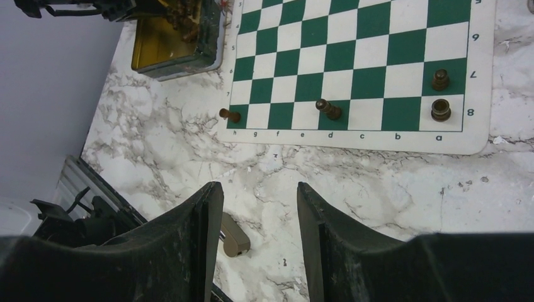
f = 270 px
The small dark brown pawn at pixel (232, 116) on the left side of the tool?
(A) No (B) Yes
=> B
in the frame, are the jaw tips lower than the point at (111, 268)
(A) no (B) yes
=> A
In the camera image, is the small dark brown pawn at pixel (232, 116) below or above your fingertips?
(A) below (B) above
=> B
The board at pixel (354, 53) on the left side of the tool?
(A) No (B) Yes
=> A
